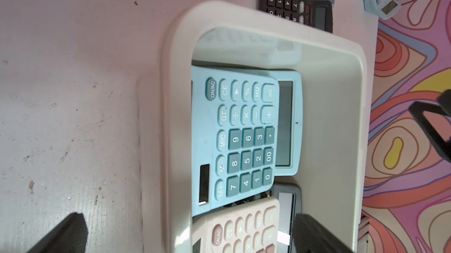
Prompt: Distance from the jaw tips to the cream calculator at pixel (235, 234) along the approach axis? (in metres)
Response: 0.062 m

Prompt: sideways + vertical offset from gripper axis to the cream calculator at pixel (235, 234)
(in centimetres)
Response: Right by 3.5 cm and down by 10.0 cm

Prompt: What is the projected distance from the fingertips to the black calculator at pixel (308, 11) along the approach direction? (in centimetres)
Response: 31.5 cm

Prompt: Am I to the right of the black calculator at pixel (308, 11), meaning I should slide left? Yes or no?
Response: No

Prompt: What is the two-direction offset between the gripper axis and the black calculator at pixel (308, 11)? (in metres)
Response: Right by 0.186 m and up by 0.081 m

